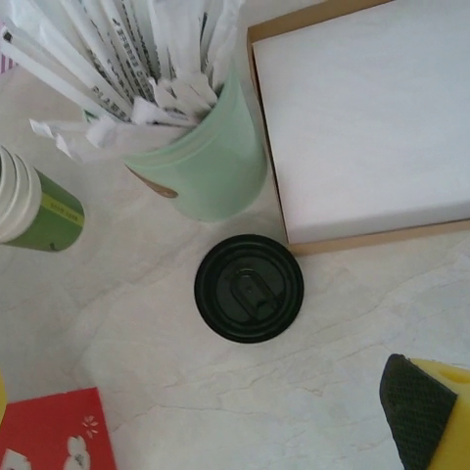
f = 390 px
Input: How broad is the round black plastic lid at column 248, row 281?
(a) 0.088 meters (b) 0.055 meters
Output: (a)
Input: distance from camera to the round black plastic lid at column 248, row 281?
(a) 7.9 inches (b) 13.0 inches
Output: (b)
